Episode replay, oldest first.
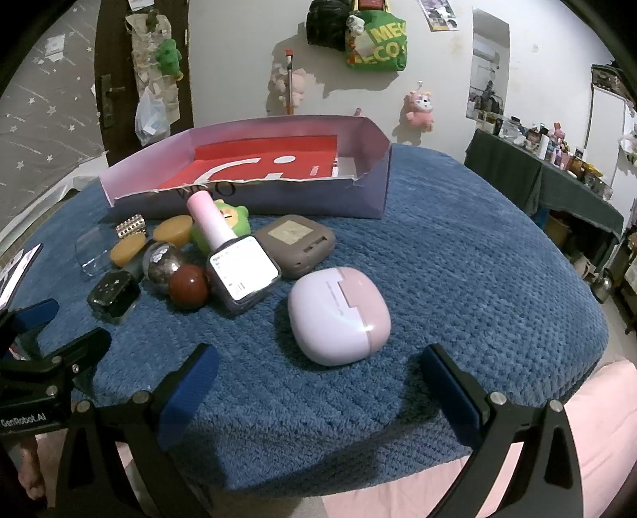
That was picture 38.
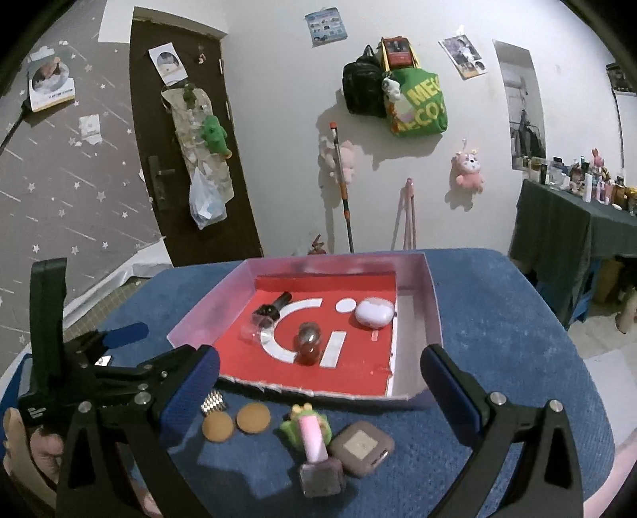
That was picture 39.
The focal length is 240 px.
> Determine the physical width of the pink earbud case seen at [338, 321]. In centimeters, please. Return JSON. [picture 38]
{"result_cm": 4.5}
